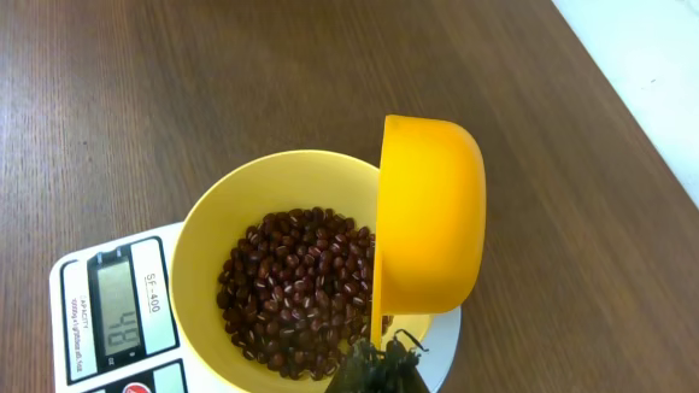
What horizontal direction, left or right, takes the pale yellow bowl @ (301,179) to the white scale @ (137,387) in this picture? left
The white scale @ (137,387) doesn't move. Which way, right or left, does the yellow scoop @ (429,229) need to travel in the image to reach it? left
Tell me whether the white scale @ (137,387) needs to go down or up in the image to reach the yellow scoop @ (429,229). up
